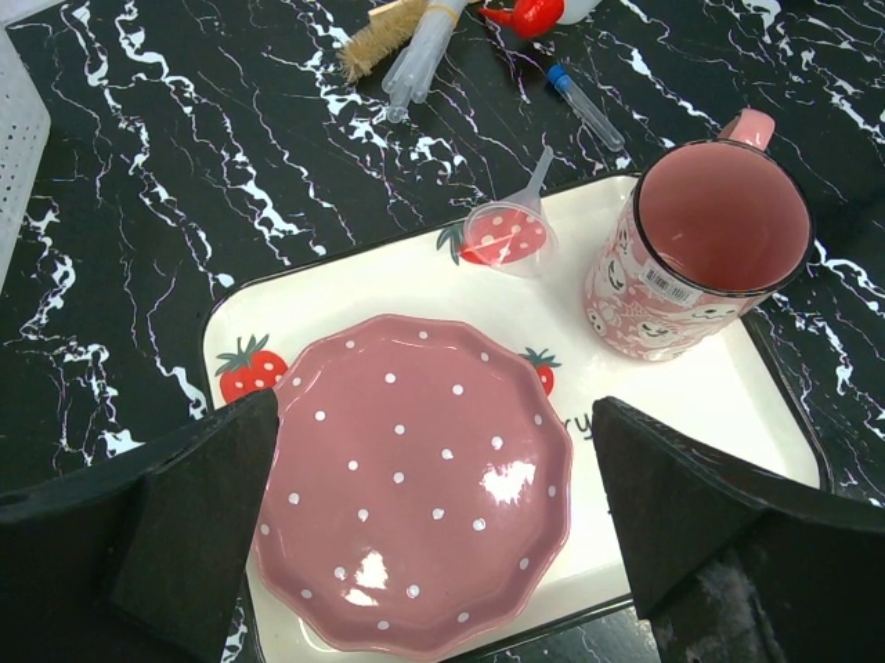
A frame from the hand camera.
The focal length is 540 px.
Input: To get to the strawberry-print tray near column 716, row 394, what vertical direction in the photo does the pink cup near column 714, row 234 need to move in?
Output: down
Input: Should the strawberry-print tray near column 716, row 394 be moved right or left so that it lands in the horizontal middle of the photo?
Output: left
Input: Is a gripper opening of 6 cm wide enough to fit around the pink cup near column 714, row 234?
Output: Nope.
Input: To place the pink dotted plate near column 412, row 521 at the strawberry-print tray near column 716, row 394, which direction across the image would it travel, left or right?
Output: right
Input: To get the pink cup near column 714, row 234 over to the pink dotted plate near column 412, row 521, would it have to go right or left in the image?
Output: left
